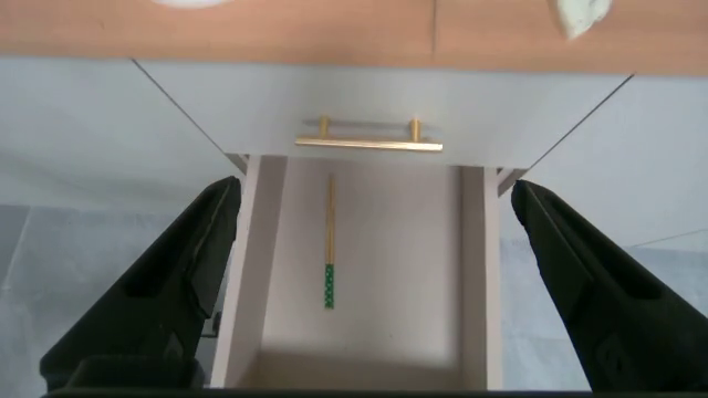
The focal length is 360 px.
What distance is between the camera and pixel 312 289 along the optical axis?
0.61 meters

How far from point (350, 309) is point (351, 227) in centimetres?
13.5

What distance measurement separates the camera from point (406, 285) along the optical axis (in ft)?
1.94

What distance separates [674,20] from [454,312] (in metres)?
0.45

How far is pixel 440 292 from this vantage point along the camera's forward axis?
1.906 ft

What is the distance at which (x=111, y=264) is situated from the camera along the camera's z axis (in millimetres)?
1002

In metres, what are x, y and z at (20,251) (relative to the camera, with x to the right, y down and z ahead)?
(-0.945, 0.152, 1.027)

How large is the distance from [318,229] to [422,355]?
265mm

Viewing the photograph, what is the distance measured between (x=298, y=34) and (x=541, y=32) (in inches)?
6.51

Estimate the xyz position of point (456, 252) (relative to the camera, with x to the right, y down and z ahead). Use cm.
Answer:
(17.1, 8.8, 58.8)

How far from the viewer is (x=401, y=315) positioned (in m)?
0.58

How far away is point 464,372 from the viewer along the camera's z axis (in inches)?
22.01

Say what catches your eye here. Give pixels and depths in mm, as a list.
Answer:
- open drawer (409, 276): 593 mm

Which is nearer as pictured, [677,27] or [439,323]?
[677,27]

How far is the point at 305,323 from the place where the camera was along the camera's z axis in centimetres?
59.4

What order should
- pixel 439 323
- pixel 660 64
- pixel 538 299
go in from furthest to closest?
pixel 538 299 > pixel 439 323 > pixel 660 64

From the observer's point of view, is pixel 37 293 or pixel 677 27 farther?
pixel 37 293

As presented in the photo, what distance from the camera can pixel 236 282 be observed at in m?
0.51
